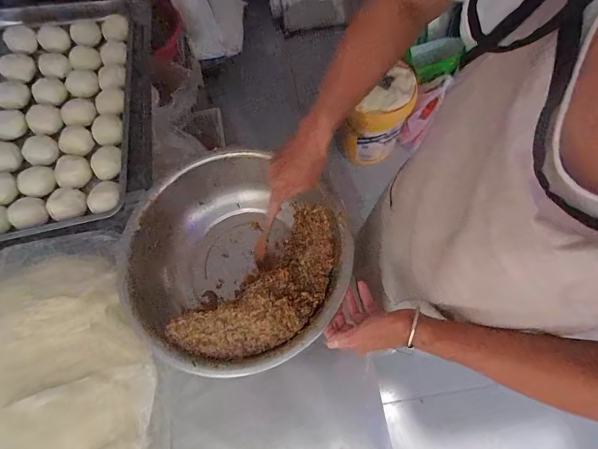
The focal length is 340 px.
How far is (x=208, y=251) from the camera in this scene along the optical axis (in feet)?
2.22

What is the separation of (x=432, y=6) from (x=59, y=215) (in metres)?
0.69

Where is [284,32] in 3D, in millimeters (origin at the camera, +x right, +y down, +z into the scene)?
(-74, -962, 1688)

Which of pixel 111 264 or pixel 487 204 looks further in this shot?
pixel 111 264

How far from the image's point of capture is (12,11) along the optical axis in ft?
2.82

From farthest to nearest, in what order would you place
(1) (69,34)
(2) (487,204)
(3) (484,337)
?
(1) (69,34)
(3) (484,337)
(2) (487,204)

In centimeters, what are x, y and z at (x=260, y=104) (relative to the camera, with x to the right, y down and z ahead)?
(-19.2, -59.1, 165.8)

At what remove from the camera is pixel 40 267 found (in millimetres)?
599

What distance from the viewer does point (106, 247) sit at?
61.8 centimetres

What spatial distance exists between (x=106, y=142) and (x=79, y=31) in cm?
37.1

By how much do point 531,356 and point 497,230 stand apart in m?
0.23

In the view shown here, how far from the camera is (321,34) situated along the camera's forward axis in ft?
5.77

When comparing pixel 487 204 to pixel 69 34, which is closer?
pixel 487 204

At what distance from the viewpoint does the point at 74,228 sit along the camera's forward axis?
62.3 centimetres

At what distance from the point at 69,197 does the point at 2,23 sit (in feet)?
1.91

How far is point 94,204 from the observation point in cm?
62.2

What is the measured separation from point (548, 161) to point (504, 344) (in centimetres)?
26.1

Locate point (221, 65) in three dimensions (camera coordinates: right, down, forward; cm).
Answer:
(-35.1, -72.1, 152.8)

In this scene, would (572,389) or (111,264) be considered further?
(111,264)

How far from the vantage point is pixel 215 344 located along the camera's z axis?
518mm

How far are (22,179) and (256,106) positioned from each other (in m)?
1.14

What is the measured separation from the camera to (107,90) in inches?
29.82

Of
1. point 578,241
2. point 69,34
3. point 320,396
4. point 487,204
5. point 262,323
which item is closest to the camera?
point 578,241
